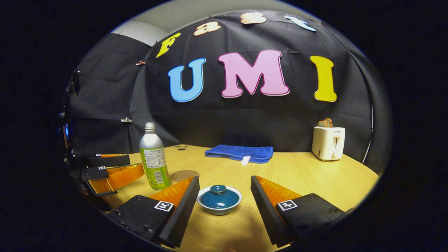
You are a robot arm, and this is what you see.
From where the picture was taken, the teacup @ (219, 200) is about 15 centimeters away.
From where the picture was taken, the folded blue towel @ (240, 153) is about 59 centimeters away.
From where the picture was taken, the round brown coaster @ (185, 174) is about 35 centimeters away.
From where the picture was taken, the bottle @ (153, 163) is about 20 centimeters away.
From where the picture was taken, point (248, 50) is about 52 centimeters away.
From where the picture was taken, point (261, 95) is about 58 centimeters away.
